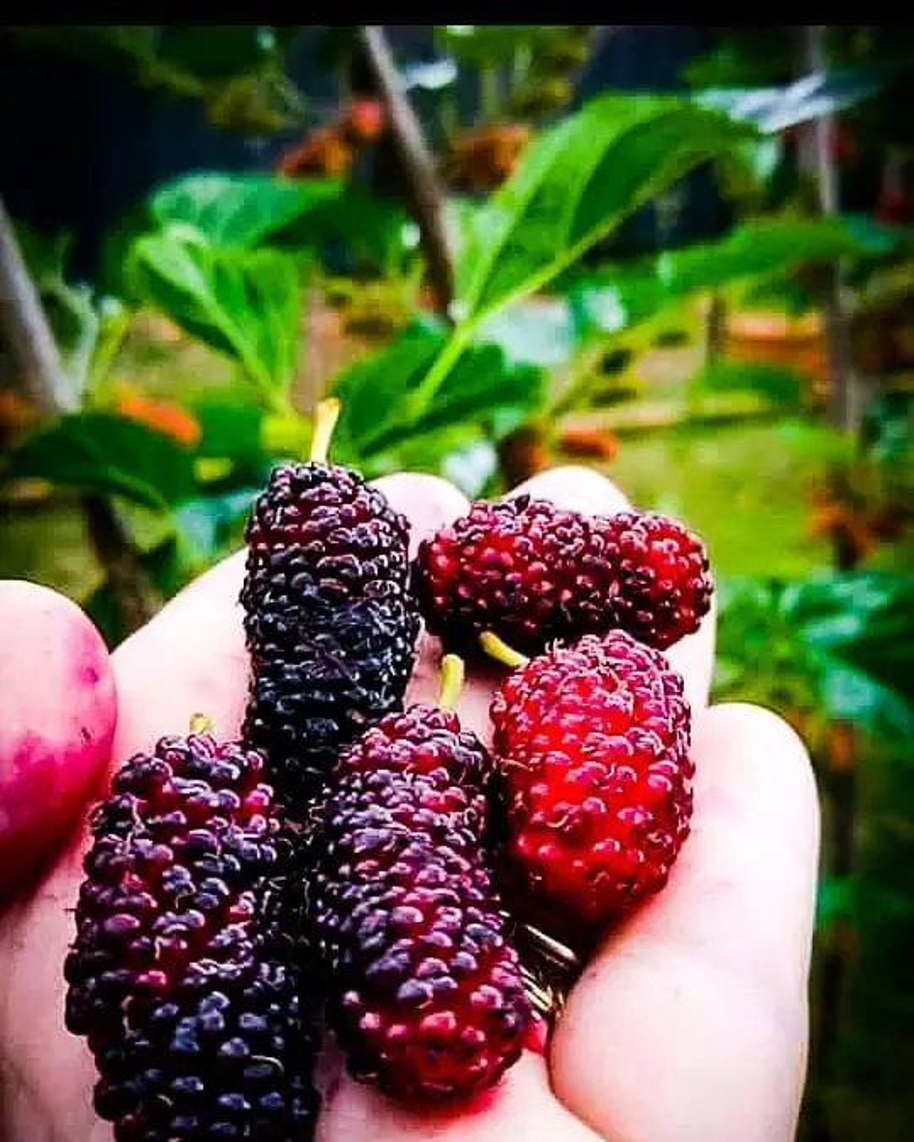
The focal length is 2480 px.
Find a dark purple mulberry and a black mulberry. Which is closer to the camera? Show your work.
Dark purple mulberry: at (415, 912), depth: about 18.3 cm
Black mulberry: at (324, 620), depth: about 20.8 cm
Comparison: 18.3 < 20.8
Closer: dark purple mulberry
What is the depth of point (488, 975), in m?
0.183
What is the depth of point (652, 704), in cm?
20.1
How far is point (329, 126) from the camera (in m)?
0.311
